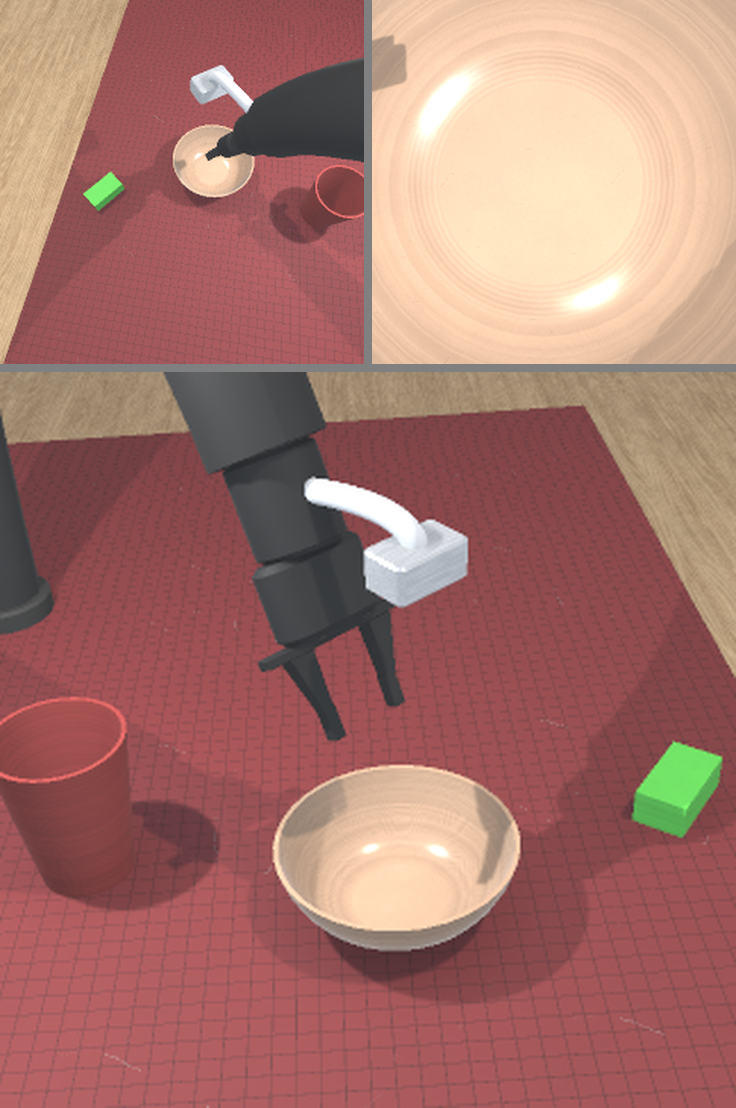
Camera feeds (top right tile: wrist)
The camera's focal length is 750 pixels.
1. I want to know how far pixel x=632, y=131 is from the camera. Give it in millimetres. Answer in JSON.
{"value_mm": 231}
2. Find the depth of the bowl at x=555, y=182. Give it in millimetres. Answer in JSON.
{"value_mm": 230}
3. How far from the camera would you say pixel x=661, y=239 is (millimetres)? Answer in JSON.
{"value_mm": 232}
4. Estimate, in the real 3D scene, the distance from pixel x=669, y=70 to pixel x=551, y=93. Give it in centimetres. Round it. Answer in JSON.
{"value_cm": 4}
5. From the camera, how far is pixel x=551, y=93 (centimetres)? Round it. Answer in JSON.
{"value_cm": 23}
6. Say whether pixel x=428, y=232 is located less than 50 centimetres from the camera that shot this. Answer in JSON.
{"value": true}
